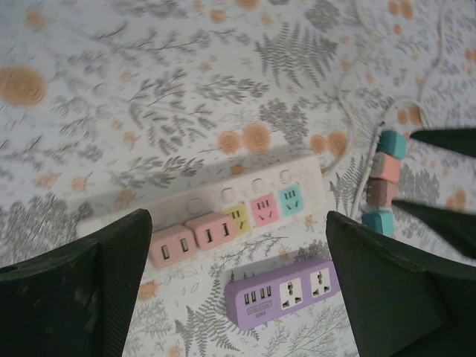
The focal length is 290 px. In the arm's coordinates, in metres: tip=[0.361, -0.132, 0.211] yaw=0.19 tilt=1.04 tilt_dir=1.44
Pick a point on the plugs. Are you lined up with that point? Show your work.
Plugs: pixel (191, 238)
Spot straight below the gripper: (163, 210)
Gap right in the image: about 0.017 m
Gap up in the image: about -0.025 m
Image right, in the arm's axes = (cos(yaw), sin(yaw)) = (cos(0.19), sin(0.19)) = (0.982, 0.189)
Image up, in the arm's axes = (-sin(yaw), cos(yaw)) = (-0.189, 0.982)
Move = gap right * image right + gap up * image up = 0.017 * (0.982, 0.189) + (-0.025) * (-0.189, 0.982) = (0.021, -0.021) m
Goal = tip + move = (0.361, -0.132) + (0.021, -0.021) = (0.382, -0.153) m
Distance to move = sqrt(0.021^2 + (-0.021)^2) = 0.030 m
Lined up (within 0.02 m)? 0.030 >= 0.02, so no
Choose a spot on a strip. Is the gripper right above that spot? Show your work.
Strip: pixel (297, 166)
Spot straight below the gripper: (163, 210)
Gap right in the image: about 0.174 m
Gap up in the image: about 0.055 m
Image right, in the arm's axes = (cos(yaw), sin(yaw)) = (cos(0.19), sin(0.19)) = (0.982, 0.189)
Image up, in the arm's axes = (-sin(yaw), cos(yaw)) = (-0.189, 0.982)
Move = gap right * image right + gap up * image up = 0.174 * (0.982, 0.189) + 0.055 * (-0.189, 0.982) = (0.160, 0.087) m
Goal = tip + move = (0.361, -0.132) + (0.160, 0.087) = (0.521, -0.045) m
Distance to move = sqrt(0.160^2 + 0.087^2) = 0.182 m
Lined up (within 0.02 m)? 0.182 >= 0.02, so no
